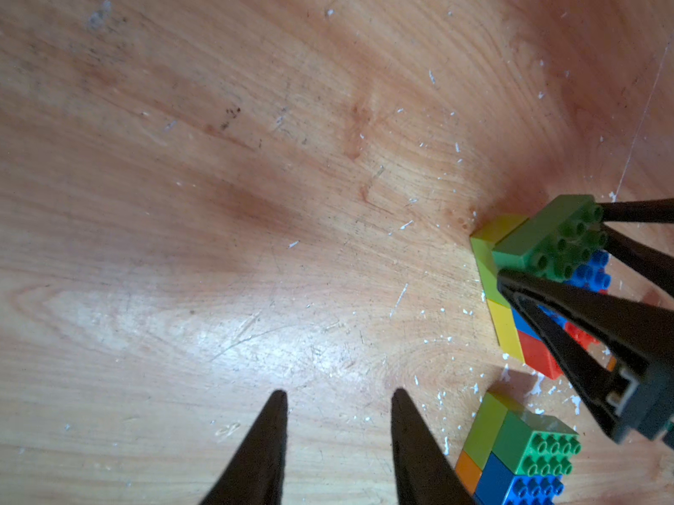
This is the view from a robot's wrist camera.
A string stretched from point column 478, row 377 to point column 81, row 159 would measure 26.1 cm.
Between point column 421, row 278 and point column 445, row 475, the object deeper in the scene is point column 421, row 278.
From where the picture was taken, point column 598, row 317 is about 13.3 cm away.
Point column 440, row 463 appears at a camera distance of 6.7 cm.
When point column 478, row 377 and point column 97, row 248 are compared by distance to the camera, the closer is point column 97, row 248.
